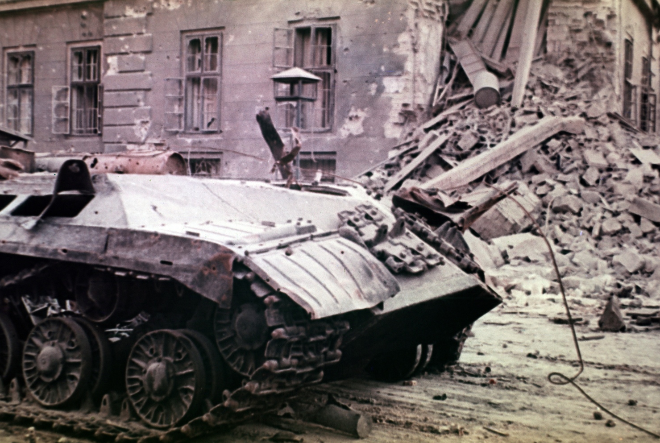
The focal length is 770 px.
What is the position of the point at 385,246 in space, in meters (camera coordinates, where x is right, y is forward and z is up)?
(0.45, 6.20, -0.20)

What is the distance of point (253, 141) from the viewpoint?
51.3 ft

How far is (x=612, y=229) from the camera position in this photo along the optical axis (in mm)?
12475

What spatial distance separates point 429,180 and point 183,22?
6.23 meters

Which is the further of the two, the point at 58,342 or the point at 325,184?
the point at 325,184

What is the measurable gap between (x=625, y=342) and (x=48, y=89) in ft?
39.0

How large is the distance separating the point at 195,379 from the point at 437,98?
11942 mm

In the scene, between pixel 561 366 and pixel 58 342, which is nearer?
pixel 58 342

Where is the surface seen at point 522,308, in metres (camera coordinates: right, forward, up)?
(2.62, 10.41, -1.18)

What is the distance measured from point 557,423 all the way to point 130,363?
3132 millimetres

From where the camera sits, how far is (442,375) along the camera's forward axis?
287 inches

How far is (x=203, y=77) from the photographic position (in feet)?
50.5

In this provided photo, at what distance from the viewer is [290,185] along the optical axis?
703cm

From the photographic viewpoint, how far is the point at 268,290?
475 centimetres

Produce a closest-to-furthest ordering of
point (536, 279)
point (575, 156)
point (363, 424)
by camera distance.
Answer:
point (363, 424) < point (536, 279) < point (575, 156)

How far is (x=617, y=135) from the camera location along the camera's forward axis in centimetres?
1429

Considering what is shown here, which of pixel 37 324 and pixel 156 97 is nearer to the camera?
pixel 37 324

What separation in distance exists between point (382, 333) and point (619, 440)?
1.83 meters

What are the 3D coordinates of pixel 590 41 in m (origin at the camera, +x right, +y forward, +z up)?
(5.17, 15.21, 3.58)

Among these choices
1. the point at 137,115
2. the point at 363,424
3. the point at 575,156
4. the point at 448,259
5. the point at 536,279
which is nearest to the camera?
the point at 363,424

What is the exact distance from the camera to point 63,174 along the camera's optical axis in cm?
576

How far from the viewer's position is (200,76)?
15.4 meters

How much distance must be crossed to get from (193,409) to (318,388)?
6.00 ft
